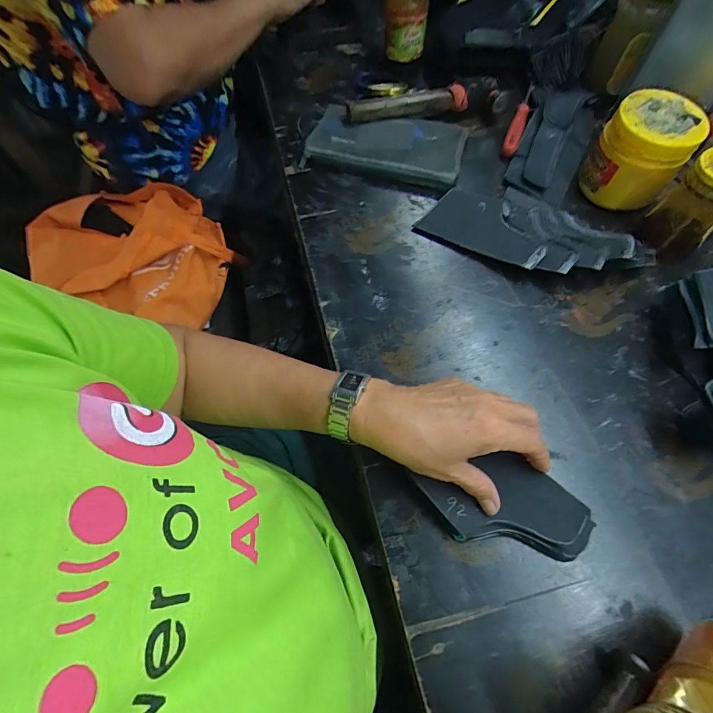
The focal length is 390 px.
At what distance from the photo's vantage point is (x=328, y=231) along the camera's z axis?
0.480m

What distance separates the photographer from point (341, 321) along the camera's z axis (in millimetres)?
416

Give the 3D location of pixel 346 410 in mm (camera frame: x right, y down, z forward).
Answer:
(-7, 40, 291)

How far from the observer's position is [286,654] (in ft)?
0.697

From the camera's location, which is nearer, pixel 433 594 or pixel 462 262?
pixel 433 594

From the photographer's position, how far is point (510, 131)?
1.674 ft

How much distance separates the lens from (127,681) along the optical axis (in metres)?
0.150

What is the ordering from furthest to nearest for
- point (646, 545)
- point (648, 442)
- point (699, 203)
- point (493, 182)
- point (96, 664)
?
point (493, 182) → point (699, 203) → point (648, 442) → point (646, 545) → point (96, 664)

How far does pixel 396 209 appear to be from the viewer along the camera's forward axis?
1.595 ft

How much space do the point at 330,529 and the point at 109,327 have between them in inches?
9.64

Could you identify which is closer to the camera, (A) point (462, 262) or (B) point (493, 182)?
(A) point (462, 262)

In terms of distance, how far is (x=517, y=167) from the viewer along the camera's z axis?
1.626 feet

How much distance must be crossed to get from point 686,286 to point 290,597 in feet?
1.444

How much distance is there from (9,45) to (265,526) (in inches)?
32.31

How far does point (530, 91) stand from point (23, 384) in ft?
2.228

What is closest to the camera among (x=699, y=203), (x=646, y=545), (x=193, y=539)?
(x=193, y=539)

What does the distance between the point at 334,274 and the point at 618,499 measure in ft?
1.154

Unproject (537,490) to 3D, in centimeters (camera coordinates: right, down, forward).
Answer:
(15.0, 11.2, 32.2)

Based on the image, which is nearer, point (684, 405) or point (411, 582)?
point (411, 582)

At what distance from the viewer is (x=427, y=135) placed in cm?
52.2

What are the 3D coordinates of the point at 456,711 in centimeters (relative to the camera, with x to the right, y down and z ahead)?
(7.1, 25.2, 27.6)

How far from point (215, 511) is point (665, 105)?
1.873 feet

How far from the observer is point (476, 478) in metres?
0.301
